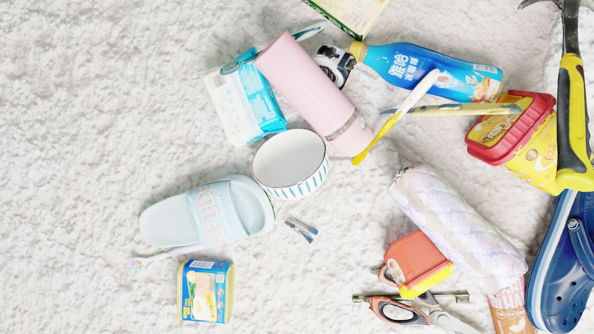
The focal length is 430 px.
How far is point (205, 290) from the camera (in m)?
0.681
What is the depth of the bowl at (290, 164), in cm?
65.0
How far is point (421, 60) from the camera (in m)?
0.588
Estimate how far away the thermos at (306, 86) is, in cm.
61.4
